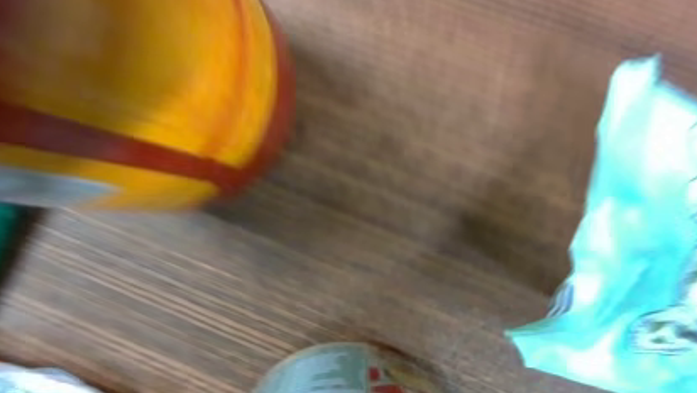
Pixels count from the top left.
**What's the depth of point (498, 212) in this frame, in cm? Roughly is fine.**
16 cm

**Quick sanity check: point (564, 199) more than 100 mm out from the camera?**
Yes

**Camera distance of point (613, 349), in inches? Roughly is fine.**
5 in

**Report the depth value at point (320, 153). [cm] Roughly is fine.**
16 cm

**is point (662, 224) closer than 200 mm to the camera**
Yes

